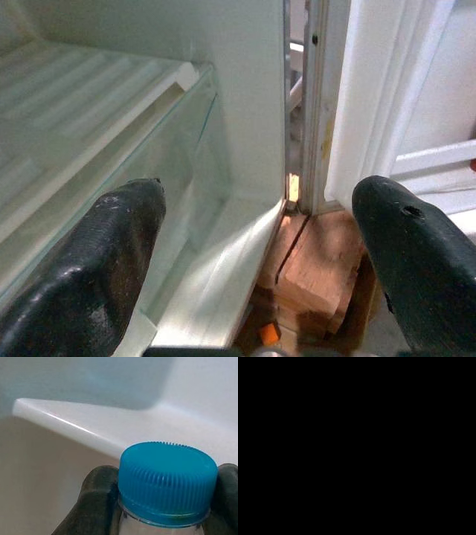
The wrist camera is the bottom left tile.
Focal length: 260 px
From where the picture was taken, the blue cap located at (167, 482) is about 6.9 cm away.
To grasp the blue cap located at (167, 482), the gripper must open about 2.8 cm.
